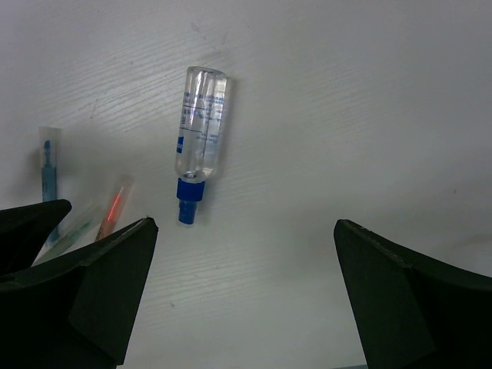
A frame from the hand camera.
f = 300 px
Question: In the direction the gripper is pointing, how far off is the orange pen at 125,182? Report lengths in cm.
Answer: 10.3

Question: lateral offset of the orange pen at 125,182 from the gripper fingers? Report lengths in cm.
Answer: left: 11.1

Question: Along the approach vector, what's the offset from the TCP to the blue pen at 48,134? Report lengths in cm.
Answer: 14.0

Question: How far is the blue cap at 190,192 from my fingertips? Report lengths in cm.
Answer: 11.0

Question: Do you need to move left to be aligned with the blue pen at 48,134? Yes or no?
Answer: yes

